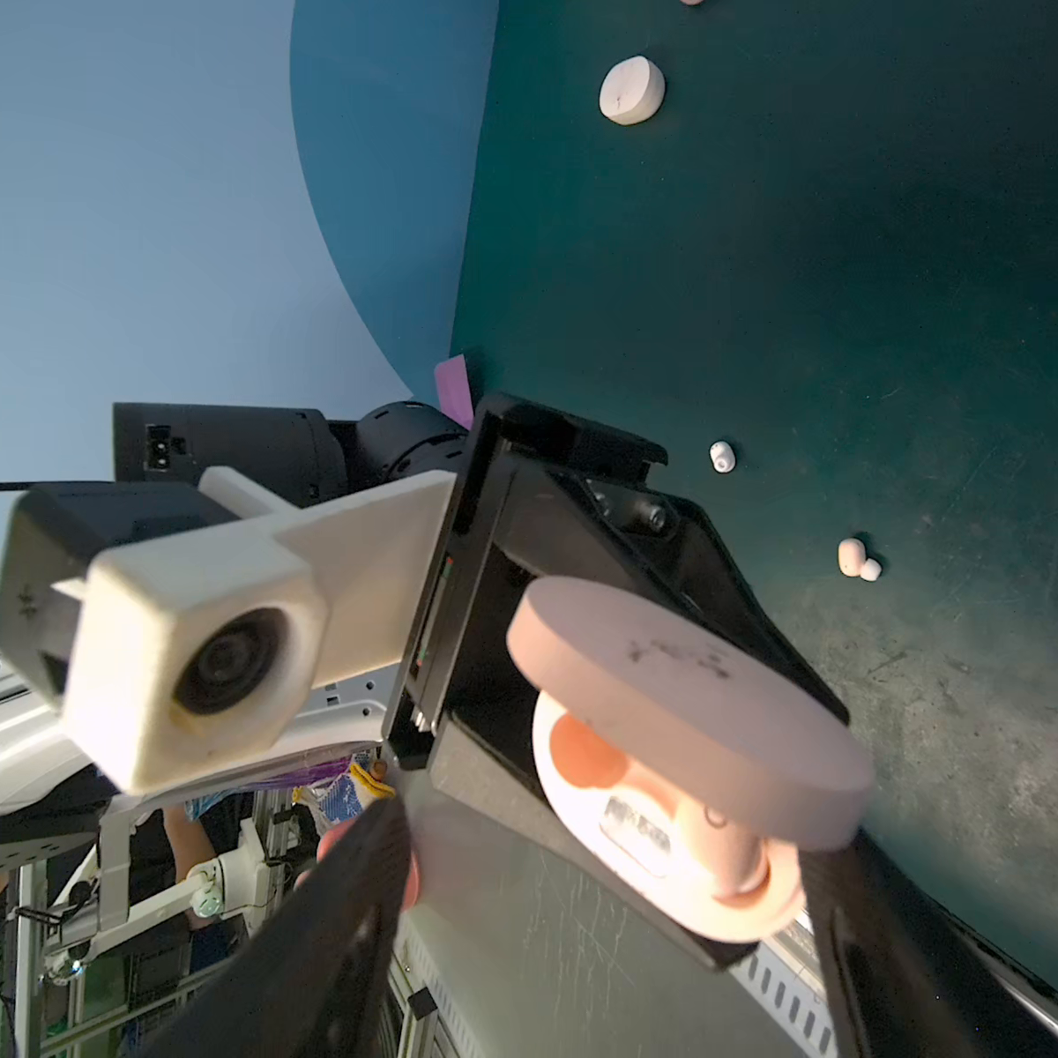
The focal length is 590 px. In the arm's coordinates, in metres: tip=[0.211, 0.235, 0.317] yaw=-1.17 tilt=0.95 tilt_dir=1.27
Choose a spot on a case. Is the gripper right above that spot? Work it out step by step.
Case: at (663, 852)
Where the gripper would land: (657, 792)
Gap right in the picture ≈ 0.001 m
Gap up in the picture ≈ -0.010 m
Picture right, in the arm's axes = (cos(yaw), sin(yaw)) = (cos(-1.17), sin(-1.17)) = (0.390, -0.921)
Picture up, in the arm's axes = (-sin(yaw), cos(yaw)) = (0.921, 0.390)
Move = gap right · picture right + gap up · picture up = 0.001 · (0.390, -0.921) + (-0.010) · (0.921, 0.390) = (-0.009, -0.005) m
Goal = tip + move = (0.211, 0.235) + (-0.009, -0.005) = (0.202, 0.230) m
Distance to move = √((-0.009)² + (-0.005)²) = 0.010 m
Lined up (within 0.02 m)? 0.010 < 0.02, so yes
